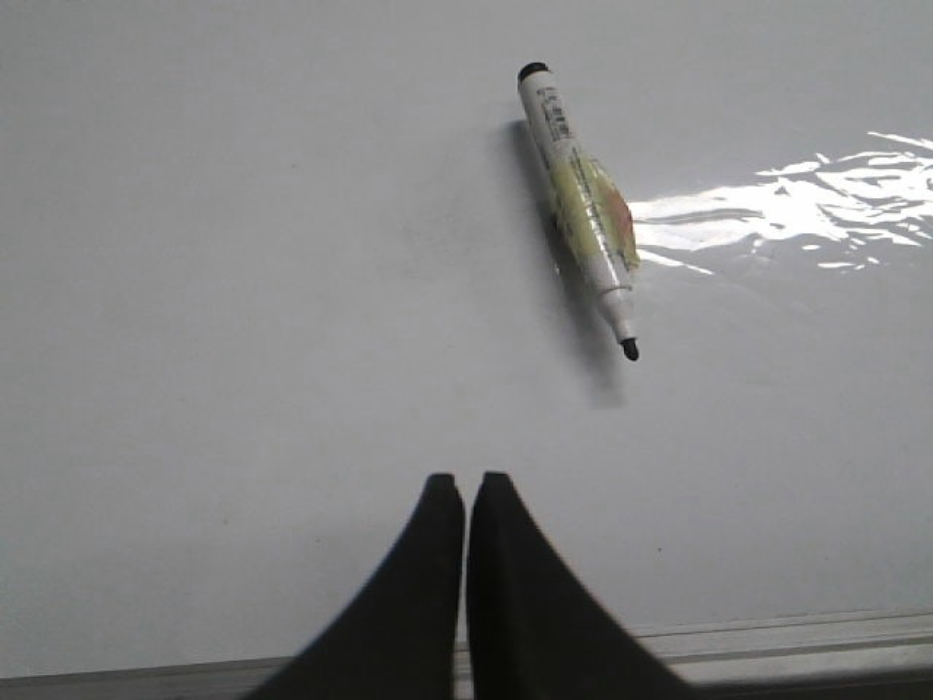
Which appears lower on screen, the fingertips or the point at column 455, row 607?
the point at column 455, row 607
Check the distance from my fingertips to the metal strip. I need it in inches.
6.9 inches
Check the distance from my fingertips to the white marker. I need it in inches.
6.9 inches
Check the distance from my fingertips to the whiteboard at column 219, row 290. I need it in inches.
8.3 inches
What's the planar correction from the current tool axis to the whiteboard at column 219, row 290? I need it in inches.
left: 3.9 inches and down: 0.8 inches
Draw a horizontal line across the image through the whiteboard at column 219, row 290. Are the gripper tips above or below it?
below
